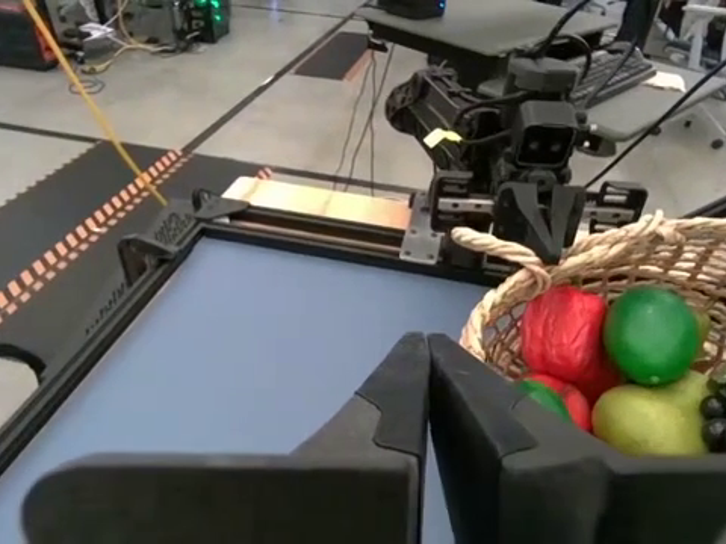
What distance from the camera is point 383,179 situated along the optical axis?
2.635m

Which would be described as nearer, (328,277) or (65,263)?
(328,277)

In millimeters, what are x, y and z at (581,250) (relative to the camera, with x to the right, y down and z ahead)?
(182, -18, 401)

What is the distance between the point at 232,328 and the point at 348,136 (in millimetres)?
2634

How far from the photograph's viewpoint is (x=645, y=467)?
0.034 metres

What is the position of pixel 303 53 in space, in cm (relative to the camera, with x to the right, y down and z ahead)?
(-52.8, -194.6, 438.3)

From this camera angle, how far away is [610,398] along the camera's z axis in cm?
37.0

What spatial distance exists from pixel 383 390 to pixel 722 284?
1.448 ft

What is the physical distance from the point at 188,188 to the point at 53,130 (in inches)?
44.43

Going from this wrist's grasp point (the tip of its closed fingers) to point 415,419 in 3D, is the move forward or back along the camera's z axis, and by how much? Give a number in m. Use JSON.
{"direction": "back", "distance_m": 0.041}

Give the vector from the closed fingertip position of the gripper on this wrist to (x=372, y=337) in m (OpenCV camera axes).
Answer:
(-0.002, 0.056, 0.456)

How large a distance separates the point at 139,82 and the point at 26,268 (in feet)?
7.190

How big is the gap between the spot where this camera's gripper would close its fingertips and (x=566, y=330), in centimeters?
33.0

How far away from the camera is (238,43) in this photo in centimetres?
455.6

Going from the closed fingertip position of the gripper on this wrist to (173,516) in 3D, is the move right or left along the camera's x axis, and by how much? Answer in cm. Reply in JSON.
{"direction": "left", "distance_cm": 2.8}

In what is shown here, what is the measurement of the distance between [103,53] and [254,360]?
4.470 m

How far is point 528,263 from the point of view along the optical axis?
393 mm

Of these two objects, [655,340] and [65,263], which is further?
[65,263]

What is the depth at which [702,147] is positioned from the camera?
312.5 centimetres

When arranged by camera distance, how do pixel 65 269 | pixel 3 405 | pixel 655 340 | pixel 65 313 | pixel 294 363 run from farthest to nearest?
pixel 65 269 → pixel 65 313 → pixel 3 405 → pixel 294 363 → pixel 655 340

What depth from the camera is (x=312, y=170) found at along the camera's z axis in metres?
2.680

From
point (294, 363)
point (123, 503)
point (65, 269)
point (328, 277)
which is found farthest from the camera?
point (65, 269)

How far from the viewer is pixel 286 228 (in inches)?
28.04

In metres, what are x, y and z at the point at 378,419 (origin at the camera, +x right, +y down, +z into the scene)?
(0.002, 0.020, 0.067)

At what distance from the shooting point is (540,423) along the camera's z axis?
0.066 m

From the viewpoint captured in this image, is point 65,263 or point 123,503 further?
point 65,263

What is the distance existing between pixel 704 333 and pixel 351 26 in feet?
17.946
